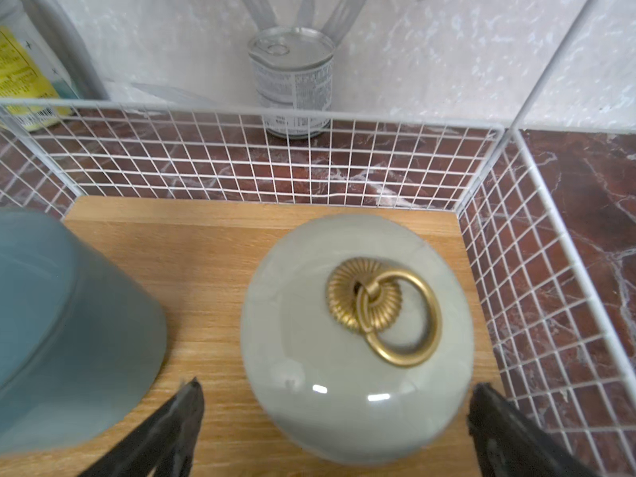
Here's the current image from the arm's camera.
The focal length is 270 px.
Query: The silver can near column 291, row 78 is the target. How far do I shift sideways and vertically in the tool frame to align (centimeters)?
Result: Left 3.8 centimeters and up 10.1 centimeters
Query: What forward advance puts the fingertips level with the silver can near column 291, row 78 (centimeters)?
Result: Approx. 18.9 centimeters
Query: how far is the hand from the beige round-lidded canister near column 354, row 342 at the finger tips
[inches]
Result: Approx. 1.4 inches
